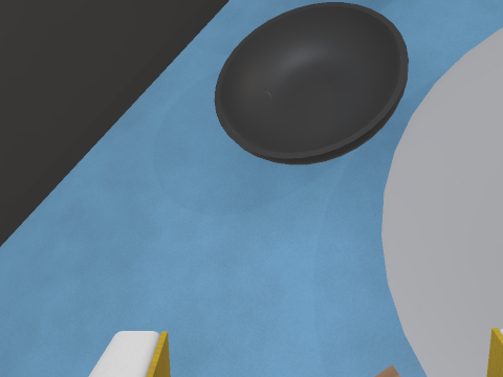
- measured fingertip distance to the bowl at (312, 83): 20.8 centimetres
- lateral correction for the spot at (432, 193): right
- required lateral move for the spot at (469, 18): right
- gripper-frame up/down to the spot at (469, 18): up by 5.8 centimetres
